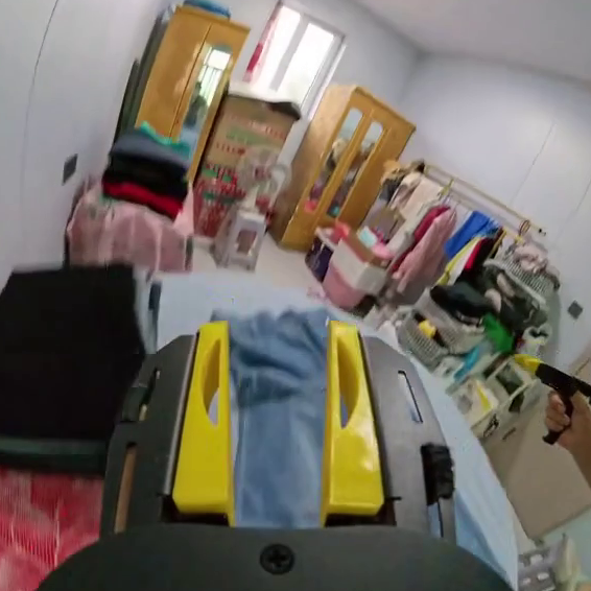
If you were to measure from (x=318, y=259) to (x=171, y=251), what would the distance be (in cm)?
234.1

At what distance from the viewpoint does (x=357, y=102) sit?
3006 mm

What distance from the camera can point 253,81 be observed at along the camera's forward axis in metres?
3.104

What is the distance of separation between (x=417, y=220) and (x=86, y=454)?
2.829m

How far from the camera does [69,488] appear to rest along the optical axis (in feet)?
0.963

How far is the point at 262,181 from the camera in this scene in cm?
255.6

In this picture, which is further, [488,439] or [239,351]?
[488,439]

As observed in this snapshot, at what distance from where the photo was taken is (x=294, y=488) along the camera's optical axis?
48.1 cm

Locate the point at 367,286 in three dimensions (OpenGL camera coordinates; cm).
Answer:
(73.7, 9.9, -298.8)

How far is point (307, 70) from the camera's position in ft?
10.934

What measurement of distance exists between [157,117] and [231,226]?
130.9cm

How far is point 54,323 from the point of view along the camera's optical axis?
1.210ft

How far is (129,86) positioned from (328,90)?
7.816ft

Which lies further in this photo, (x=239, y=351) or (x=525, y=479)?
(x=525, y=479)

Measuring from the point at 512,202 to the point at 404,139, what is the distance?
1705 mm

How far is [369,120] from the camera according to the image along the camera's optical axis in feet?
10.511

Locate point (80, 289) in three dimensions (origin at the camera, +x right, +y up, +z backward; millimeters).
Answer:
(-367, 19, -423)

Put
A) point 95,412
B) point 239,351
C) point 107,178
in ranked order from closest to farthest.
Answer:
point 95,412, point 239,351, point 107,178

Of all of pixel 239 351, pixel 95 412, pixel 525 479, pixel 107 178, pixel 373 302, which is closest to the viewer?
pixel 95 412

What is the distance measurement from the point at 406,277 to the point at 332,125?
78.22 inches

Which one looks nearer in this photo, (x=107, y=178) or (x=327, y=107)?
(x=107, y=178)

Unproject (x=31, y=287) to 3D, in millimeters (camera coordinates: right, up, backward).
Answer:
(-459, 28, -387)

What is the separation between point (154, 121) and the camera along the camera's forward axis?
2339mm
